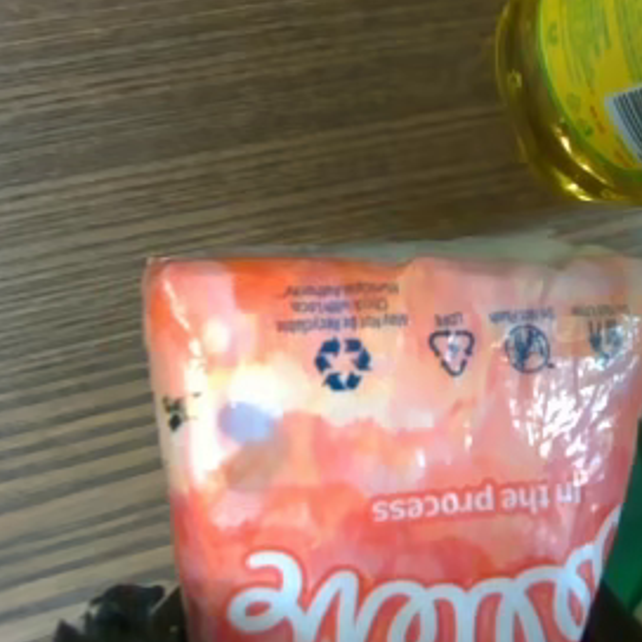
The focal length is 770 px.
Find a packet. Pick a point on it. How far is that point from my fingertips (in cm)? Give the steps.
Where the fingertips would meet: pixel (391, 596), depth ~ 9.5 cm
Packet: pixel (404, 383), depth ~ 6.8 cm
Ahead = object depth - fingertip depth = 6.8 - 9.5 = -2.7 cm
Right of the fingertips ~ 0.1 cm
Down from the fingertips ~ -2.9 cm
Distance = sqrt(ahead**2 + right**2 + down**2) = sqrt((-2.7)**2 + 0.1**2 + (-2.9)**2) = 4.0 cm
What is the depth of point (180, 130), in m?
0.172
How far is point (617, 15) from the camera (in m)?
0.133
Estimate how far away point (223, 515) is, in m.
0.069
